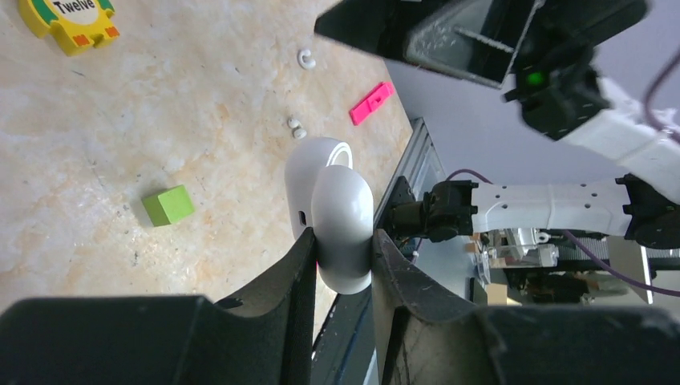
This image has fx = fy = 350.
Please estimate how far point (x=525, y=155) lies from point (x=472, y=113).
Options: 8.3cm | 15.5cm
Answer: 15.5cm
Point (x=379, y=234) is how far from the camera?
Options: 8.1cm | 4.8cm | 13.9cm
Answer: 13.9cm
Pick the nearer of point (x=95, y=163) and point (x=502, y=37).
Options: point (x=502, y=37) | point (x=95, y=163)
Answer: point (x=502, y=37)
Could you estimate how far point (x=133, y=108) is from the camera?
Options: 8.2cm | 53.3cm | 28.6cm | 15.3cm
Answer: 28.6cm
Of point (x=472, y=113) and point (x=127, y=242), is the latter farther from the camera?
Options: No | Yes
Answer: No
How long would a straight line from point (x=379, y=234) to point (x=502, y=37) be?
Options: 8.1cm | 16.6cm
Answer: 16.6cm
